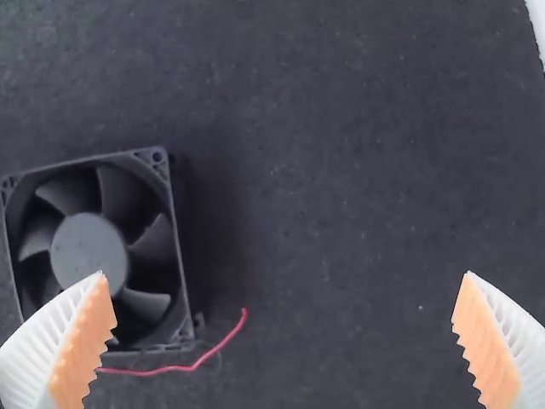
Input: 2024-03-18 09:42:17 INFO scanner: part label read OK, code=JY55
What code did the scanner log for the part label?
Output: The logged code was JY55.
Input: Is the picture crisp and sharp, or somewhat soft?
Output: Somewhat soft
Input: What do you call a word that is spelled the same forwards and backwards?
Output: A palindrome
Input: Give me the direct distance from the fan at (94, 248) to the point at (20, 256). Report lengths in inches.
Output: Approximately 1.8 inches
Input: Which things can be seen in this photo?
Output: A black fan, a red wire, two ridged gripper fingers and a bit of something white in a corner are in view.
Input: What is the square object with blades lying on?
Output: A dark, speckled surface
